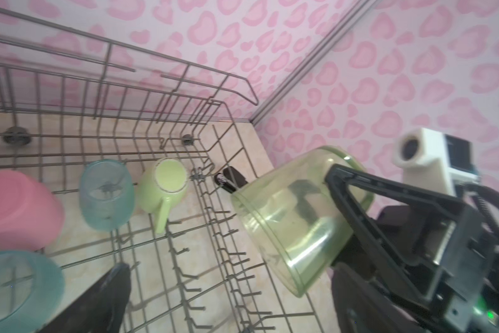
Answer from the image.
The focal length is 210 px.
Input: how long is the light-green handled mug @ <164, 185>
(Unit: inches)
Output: I'd put the light-green handled mug @ <164, 185> at 3.8 in.
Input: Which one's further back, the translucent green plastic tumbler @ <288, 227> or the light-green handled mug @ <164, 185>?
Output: The light-green handled mug is deeper.
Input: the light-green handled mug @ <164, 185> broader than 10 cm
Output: No.
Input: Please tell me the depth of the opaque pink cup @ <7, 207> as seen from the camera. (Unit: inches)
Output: About 8.5 in from the camera.
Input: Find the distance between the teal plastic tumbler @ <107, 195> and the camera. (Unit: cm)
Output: I'd say 27.1 cm.
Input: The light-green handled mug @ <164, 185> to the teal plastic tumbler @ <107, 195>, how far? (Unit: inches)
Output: Estimated: 3.1 in.
